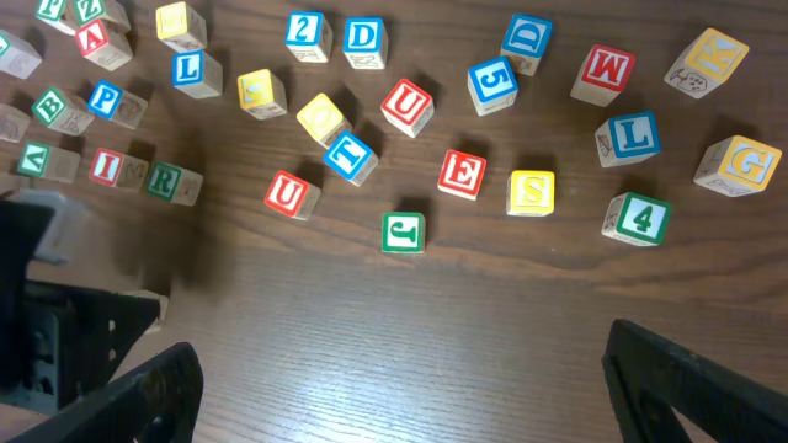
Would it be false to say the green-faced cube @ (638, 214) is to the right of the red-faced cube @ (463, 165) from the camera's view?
No
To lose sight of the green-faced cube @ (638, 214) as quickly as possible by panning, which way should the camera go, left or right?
Left
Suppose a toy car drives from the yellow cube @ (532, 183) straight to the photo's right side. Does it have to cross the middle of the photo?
No
